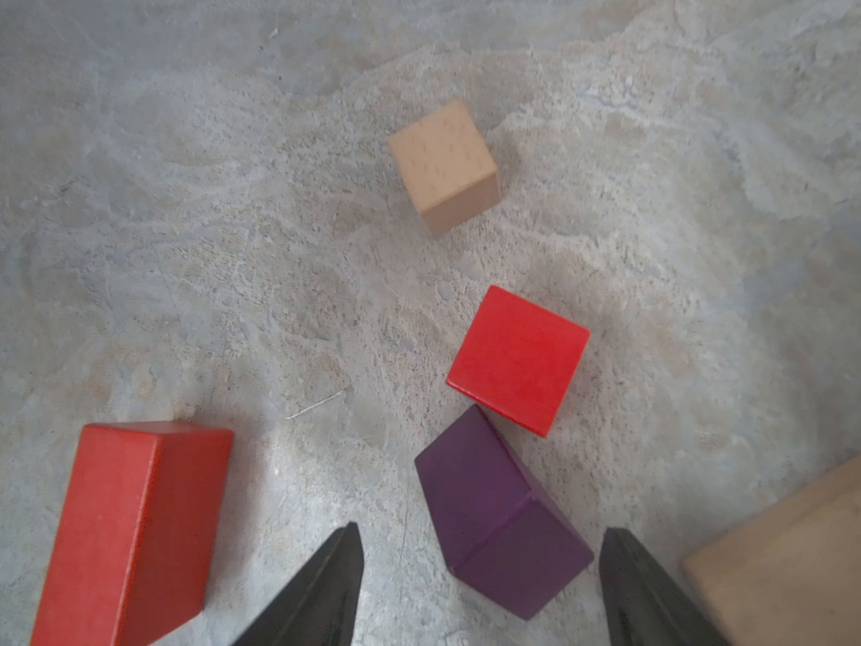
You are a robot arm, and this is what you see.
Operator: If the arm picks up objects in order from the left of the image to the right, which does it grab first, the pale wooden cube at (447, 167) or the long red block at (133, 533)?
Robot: the long red block
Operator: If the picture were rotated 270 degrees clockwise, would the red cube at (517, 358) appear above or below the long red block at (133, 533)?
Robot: above
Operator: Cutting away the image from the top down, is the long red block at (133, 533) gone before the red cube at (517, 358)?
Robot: no
